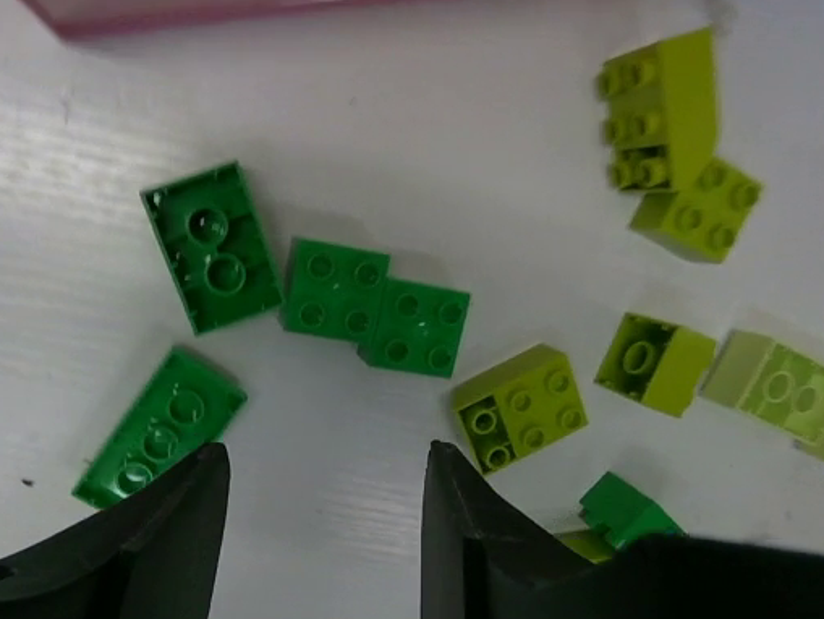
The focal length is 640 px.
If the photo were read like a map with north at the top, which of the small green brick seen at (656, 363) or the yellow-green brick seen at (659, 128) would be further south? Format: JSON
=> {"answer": "the small green brick"}
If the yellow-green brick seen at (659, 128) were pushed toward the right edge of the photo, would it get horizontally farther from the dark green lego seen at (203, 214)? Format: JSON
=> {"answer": "yes"}
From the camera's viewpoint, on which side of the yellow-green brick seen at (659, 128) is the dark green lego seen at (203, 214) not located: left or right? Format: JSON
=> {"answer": "right"}
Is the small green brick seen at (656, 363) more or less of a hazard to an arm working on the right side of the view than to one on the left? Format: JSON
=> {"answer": "more"}
